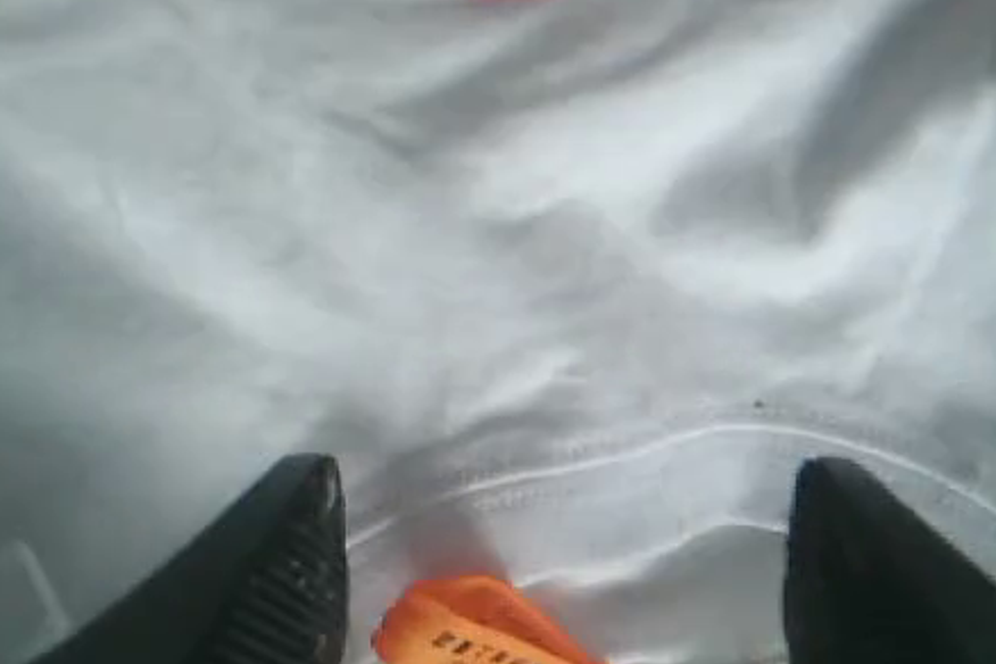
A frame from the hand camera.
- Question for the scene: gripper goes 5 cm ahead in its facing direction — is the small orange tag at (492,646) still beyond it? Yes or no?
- No.
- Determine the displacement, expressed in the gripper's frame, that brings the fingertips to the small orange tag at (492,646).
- 1.0 cm left / 4.8 cm down / 3.7 cm forward.
